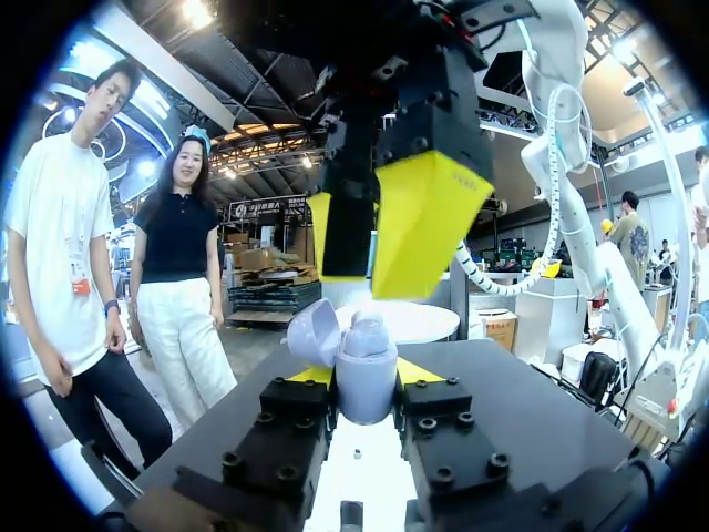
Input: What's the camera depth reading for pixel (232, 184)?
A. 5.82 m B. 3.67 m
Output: A
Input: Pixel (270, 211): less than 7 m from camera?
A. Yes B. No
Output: A
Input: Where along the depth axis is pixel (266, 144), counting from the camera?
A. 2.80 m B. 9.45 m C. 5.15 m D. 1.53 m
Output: C
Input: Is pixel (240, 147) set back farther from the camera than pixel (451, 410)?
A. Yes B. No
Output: A
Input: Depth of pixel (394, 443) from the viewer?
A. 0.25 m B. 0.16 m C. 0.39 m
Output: A
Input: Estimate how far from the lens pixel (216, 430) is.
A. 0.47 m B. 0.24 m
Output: B
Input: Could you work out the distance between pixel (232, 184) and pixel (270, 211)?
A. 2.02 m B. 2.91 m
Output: A
